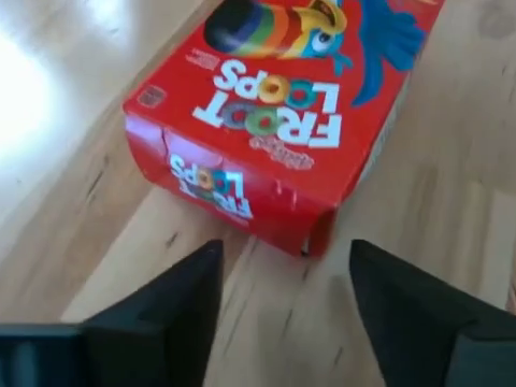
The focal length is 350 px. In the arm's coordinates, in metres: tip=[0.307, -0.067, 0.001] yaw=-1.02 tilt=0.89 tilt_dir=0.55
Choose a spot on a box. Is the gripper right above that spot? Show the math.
Box: pixel (259, 111)
Where the gripper would land: (292, 257)
Error right in the picture ≈ -0.010 m
Error up in the picture ≈ 0.032 m
Picture right, in the arm's axes = (cos(yaw), sin(yaw)) = (cos(-1.02), sin(-1.02)) = (0.523, -0.852)
Picture up, in the arm's axes = (-sin(yaw), cos(yaw)) = (0.852, 0.523)
Move = error right × picture right + error up × picture up = -0.010 × (0.523, -0.852) + 0.032 × (0.852, 0.523) = (0.022, 0.025) m
New position = tip + move = (0.307, -0.067) + (0.022, 0.025) = (0.329, -0.042) m
Length of the move = √(0.022² + 0.025²) = 0.033 m
Lined up (within 0.02 m)? 0.033 ≥ 0.02, so no
